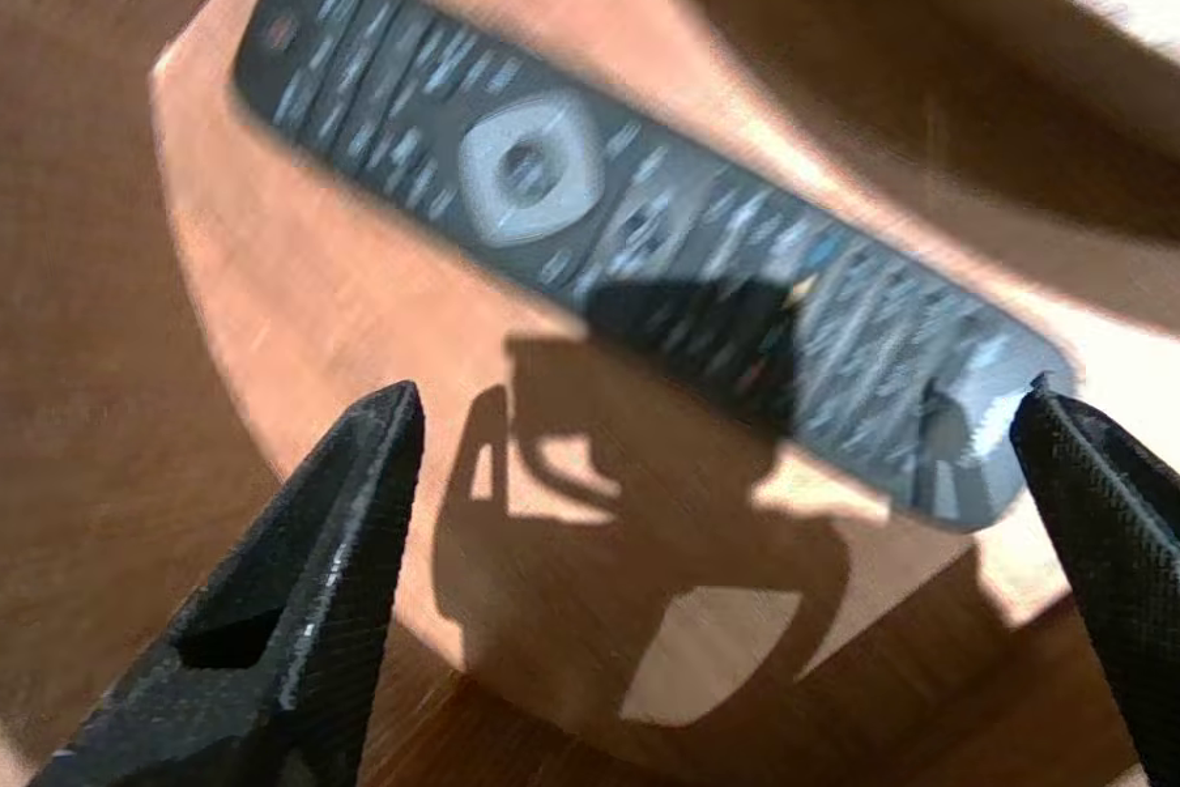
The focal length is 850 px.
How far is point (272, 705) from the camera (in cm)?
7.1
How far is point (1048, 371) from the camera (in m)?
0.185
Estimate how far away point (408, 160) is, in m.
0.202
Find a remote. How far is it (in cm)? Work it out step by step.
Pixel: (638, 233)
Edge pixels: (590, 331), (697, 144)
Size in pixels = √((697 - 590)² + (331 - 144)²) = 215 px
Actual size ≈ 4.9 cm
Depth = focal length × actual size / size in pixels = 850 × 4.9 / 215 = 19.4 cm
